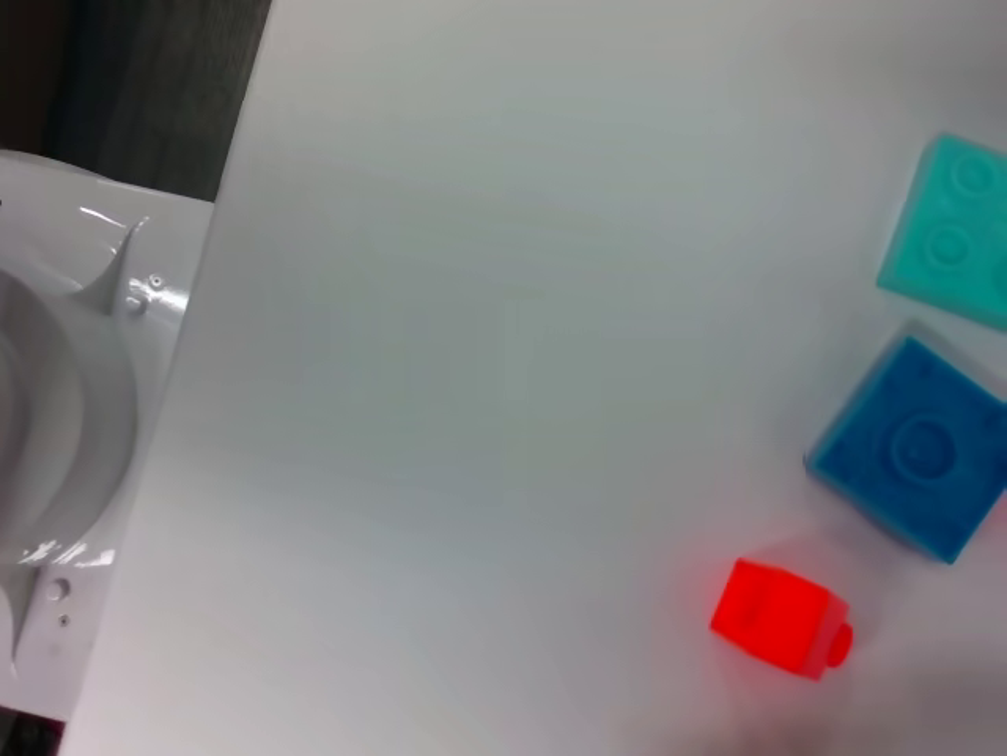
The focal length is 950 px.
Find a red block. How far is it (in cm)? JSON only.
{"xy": [779, 619], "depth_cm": 16.2}
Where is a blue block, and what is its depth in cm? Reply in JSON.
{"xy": [910, 465], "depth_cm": 18.5}
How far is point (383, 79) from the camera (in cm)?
20.6
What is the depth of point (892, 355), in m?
0.187
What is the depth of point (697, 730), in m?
0.189
